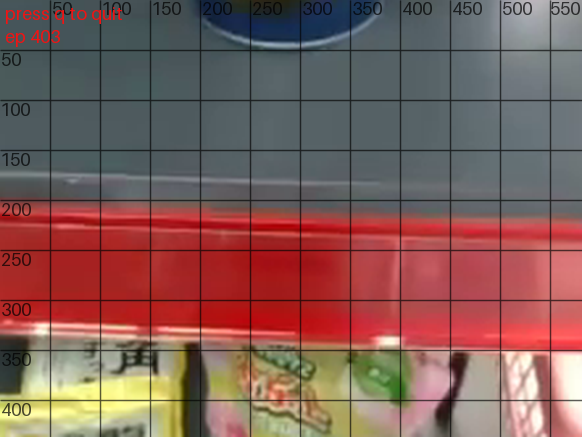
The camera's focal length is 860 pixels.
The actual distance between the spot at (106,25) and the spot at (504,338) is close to 17.7 centimeters.
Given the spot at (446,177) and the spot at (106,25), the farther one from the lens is the spot at (106,25).
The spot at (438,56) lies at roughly 30.6 centimeters from the camera.
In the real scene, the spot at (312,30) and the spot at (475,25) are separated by 6.1 centimeters, point to point.
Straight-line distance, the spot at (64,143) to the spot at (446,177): 12.1 centimeters.
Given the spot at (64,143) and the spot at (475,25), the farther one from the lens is the spot at (475,25).
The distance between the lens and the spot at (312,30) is 30.0 centimeters.
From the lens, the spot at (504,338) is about 28.4 centimeters away.
